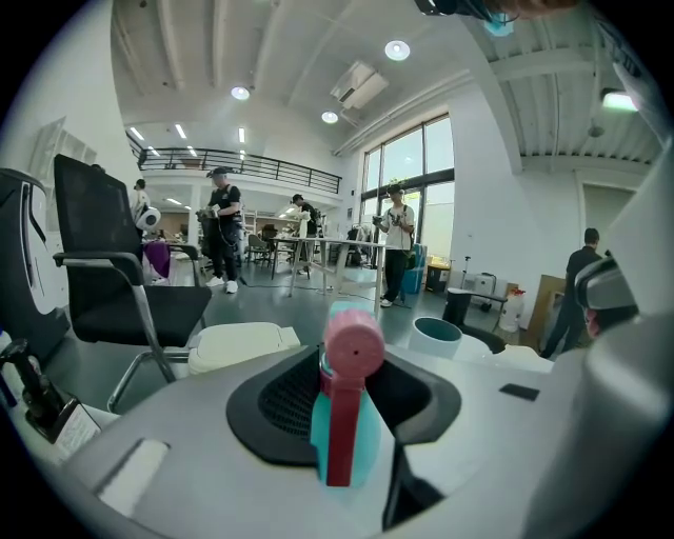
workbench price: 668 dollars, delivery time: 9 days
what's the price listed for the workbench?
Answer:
668 dollars
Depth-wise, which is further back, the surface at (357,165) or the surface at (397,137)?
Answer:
surface at (357,165)
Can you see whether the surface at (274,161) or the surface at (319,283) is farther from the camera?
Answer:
surface at (274,161)
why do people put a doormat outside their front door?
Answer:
so people can wipe dirt and water off their shoes before coming in.
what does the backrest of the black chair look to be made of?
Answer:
it looks like a mesh fabric stretched over a frame.
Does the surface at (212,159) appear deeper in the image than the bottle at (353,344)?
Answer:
yes
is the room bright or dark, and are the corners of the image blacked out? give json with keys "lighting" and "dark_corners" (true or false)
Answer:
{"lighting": "bright", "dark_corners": true}
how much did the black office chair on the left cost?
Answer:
can't tell from a photo
